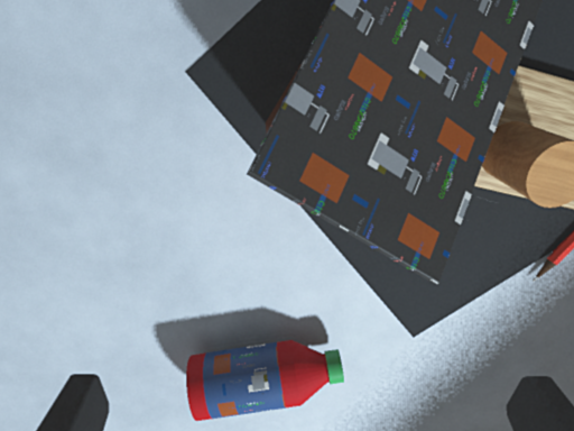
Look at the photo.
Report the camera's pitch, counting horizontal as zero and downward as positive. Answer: 67°.
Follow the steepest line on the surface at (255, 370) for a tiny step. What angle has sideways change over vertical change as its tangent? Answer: 34°.
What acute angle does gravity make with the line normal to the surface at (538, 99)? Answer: 0°.
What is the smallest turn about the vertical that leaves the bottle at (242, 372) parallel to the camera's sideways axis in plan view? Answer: 8°.
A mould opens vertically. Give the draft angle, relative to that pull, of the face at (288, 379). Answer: 57°.
